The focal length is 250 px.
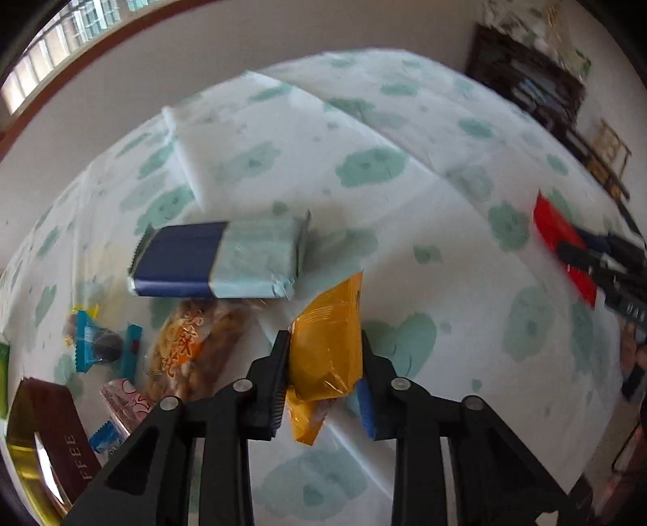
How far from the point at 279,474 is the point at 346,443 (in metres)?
0.042

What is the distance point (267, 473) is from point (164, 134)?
1.246 ft

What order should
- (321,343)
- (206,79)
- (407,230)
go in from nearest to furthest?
(321,343) → (407,230) → (206,79)

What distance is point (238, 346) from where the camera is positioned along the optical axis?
13.3 cm

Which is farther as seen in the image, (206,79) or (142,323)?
(206,79)

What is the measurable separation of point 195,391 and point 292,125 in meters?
0.249

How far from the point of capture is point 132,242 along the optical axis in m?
0.171

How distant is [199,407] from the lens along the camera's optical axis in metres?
0.069

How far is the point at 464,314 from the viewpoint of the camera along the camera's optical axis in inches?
5.37

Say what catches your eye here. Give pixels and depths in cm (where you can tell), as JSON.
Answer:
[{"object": "cloud-print tablecloth", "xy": [445, 251], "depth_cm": 15.6}, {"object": "brown coffee box", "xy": [53, 429]}, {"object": "red packet", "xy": [554, 231]}, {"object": "orange snack packet", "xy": [330, 320], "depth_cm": 10.2}]

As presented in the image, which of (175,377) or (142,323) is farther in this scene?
(142,323)

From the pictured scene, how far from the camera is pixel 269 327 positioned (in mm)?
137

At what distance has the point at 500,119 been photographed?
0.837 ft

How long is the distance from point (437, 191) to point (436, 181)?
13 mm

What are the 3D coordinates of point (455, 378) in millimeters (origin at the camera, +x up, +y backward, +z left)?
(-60, -120, -77)

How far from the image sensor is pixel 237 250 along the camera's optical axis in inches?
5.32

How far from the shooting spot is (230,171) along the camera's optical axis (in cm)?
19.7

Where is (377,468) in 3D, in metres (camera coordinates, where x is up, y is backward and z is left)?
(-0.103, -0.101, -0.029)
